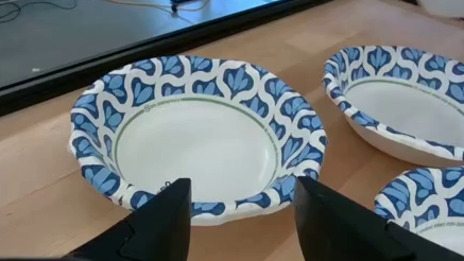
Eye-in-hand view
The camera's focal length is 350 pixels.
1. How far in front of the tool tip does the bowl at (196, 118) sit along the gripper's axis, ignoring sideways offset? In millimeters, please. Format: JSON
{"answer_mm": 189}
2. Which direction and how far sideways to align the fingertips with the bowl at (196, 118)? In millimeters, please. Format: JSON Use signs: + is right.
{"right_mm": -20}
